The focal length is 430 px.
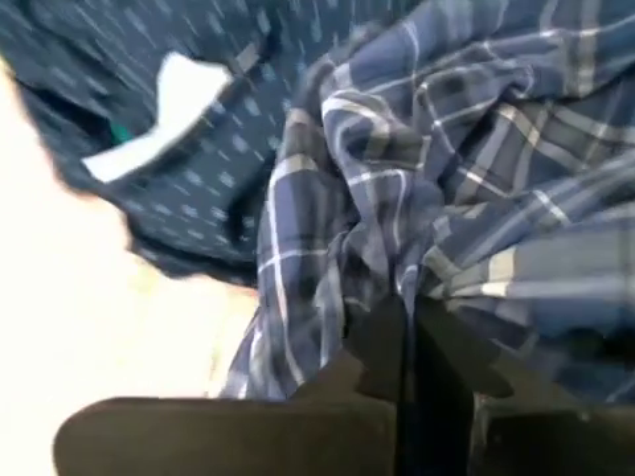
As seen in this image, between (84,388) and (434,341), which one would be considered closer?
(434,341)

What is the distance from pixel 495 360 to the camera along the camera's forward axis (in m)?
0.066

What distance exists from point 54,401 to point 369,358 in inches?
8.83

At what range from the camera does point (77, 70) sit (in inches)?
9.76

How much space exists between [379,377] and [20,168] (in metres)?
0.289

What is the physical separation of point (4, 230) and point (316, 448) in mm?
295

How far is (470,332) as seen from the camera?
78 mm

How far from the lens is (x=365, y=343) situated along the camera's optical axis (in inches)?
2.95

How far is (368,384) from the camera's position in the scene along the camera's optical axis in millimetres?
61

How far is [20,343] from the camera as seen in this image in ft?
0.780

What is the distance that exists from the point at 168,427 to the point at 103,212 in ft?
0.835

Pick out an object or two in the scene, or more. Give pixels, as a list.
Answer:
- plaid shirt [405, 280]

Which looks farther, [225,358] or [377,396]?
[225,358]

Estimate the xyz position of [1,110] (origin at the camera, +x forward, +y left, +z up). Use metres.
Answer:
(0.286, 0.198, 0.080)

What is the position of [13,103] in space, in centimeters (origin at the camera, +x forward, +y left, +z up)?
(28.8, 19.3, 8.5)

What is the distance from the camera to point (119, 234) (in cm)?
25.7

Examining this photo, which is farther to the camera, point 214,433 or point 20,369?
point 20,369

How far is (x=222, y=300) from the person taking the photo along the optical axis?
246mm
